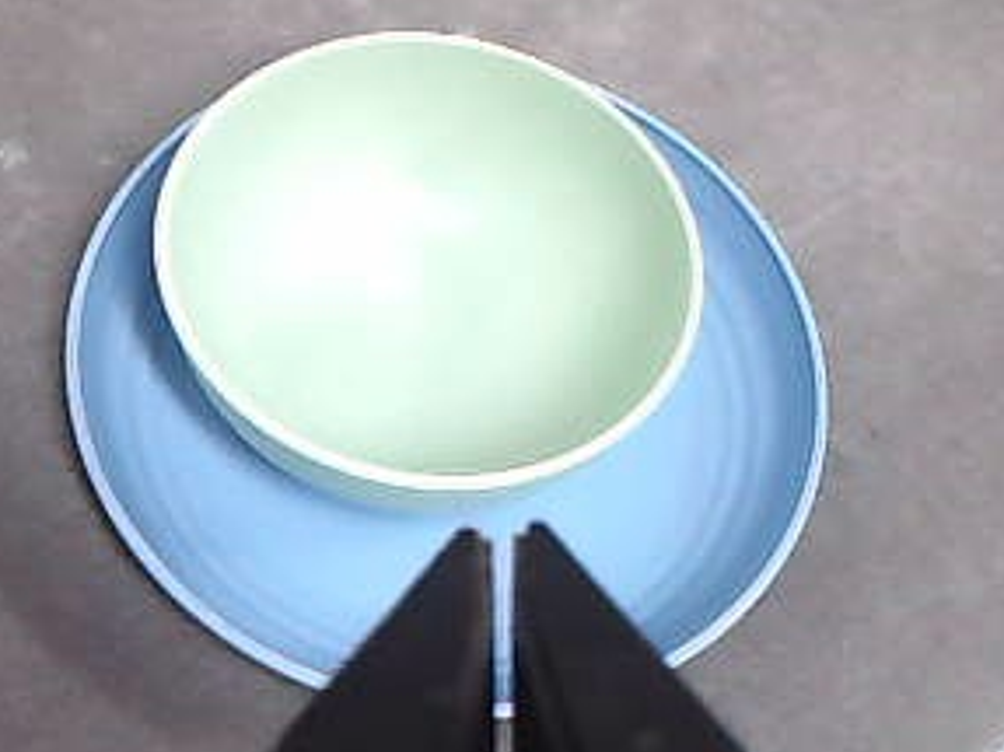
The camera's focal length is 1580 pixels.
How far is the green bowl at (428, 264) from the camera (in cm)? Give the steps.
Real size ~ 14.1 cm
Edges: (167, 300), (693, 225)
Size in pixels = sqrt((693 - 167)**2 + (300 - 225)**2) = 531 px
Distance = focal length * real size / size in pixels = 1580 * 14.1 / 531 = 42.0 cm
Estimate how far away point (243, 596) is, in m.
0.386
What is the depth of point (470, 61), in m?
0.446
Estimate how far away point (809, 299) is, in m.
0.478
